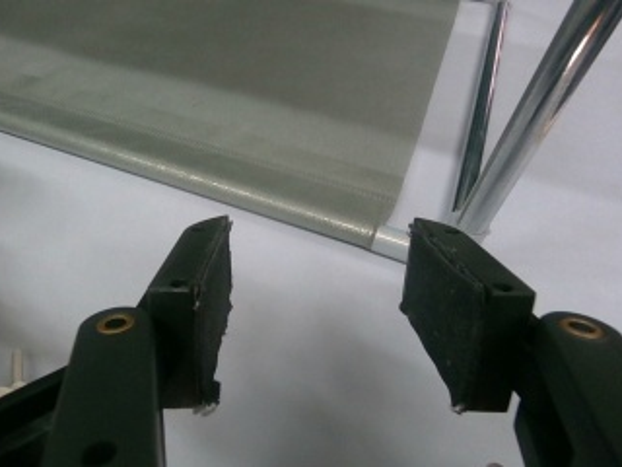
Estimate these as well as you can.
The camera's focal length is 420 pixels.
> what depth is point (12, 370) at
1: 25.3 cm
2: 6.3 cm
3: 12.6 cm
3: 12.6 cm
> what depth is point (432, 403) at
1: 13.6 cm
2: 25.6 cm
1: 13.6 cm
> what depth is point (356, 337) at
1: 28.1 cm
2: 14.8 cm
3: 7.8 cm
2: 14.8 cm
